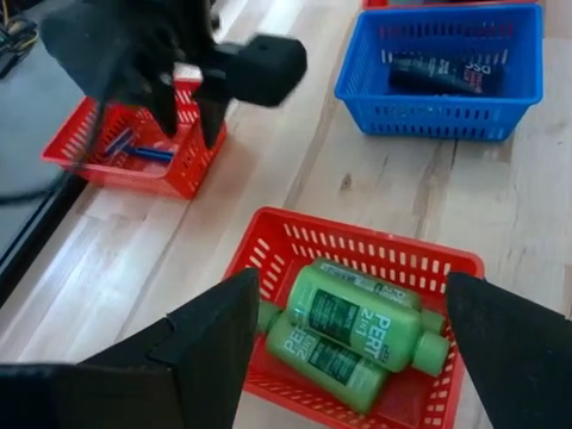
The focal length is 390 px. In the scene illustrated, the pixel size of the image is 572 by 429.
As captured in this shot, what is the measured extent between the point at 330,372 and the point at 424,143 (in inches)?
8.12

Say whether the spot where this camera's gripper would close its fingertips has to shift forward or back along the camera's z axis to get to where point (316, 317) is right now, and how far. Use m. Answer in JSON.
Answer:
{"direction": "forward", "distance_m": 0.122}

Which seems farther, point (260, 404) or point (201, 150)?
point (201, 150)

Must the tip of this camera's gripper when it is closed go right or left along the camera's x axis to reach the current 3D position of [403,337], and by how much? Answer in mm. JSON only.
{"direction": "right", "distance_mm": 45}

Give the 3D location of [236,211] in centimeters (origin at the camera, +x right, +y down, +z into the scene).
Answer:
(-4.3, -0.3, 34.6)

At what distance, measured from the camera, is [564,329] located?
66mm

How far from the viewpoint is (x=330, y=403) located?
0.23m

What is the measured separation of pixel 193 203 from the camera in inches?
14.39

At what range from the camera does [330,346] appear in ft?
0.77

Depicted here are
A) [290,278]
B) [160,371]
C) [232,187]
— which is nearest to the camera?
[160,371]

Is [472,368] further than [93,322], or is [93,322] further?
[93,322]

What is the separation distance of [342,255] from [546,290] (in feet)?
0.44

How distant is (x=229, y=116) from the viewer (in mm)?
417

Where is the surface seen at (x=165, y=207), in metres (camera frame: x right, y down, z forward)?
(-0.113, -0.006, 0.373)

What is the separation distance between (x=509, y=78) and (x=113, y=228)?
383mm

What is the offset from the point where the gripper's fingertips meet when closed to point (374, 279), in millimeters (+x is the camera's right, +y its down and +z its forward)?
(40, 23, 145)

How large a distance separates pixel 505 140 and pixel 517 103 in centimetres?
5.6

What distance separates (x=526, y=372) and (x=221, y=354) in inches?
2.31

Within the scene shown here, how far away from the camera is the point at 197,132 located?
35.1 cm

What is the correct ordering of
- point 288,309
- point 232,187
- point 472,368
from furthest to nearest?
1. point 232,187
2. point 288,309
3. point 472,368

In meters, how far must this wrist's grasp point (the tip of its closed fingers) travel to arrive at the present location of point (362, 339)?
0.12

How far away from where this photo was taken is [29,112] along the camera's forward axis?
2.18 m

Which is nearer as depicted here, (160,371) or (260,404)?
(160,371)

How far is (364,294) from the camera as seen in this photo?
22.4cm

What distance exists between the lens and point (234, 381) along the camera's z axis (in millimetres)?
86

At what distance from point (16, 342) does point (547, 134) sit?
476 millimetres

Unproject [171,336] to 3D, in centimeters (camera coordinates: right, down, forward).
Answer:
(-2.0, 2.1, 6.8)
